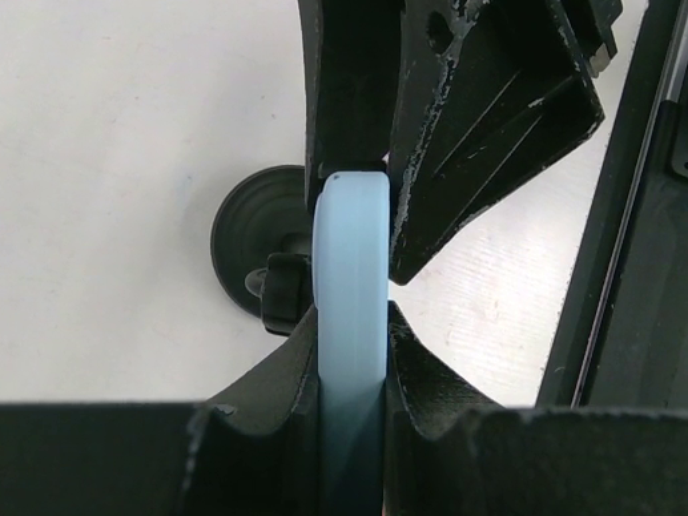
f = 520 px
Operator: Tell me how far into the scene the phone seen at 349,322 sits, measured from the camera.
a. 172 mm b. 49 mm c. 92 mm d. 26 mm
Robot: c
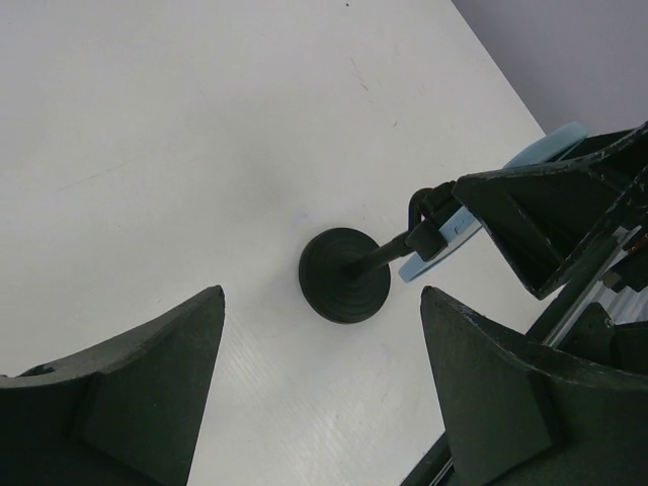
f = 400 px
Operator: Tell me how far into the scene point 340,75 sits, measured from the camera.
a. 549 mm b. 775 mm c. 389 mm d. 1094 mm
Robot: a
